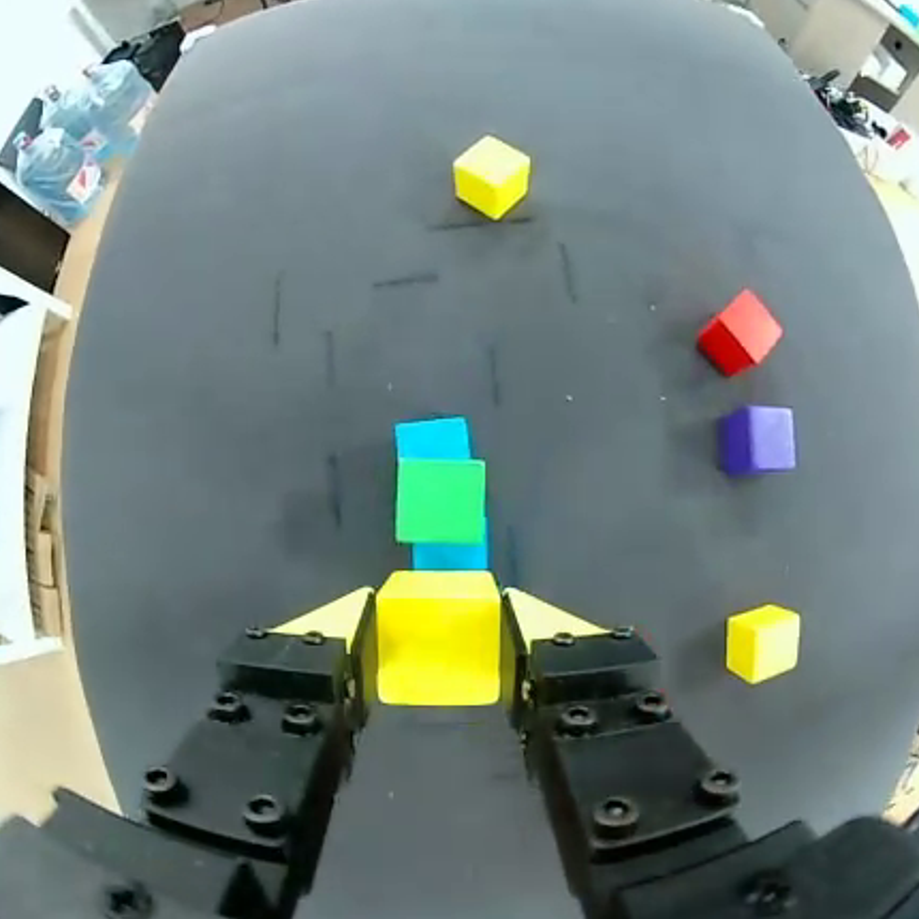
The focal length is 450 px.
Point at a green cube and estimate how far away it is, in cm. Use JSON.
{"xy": [439, 490], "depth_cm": 15.5}
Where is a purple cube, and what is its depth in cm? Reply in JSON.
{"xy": [755, 434], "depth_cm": 17.4}
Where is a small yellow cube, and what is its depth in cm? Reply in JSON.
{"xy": [439, 618], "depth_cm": 10.1}
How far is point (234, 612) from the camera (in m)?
0.210
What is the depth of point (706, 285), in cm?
21.9
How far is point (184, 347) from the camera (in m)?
0.241
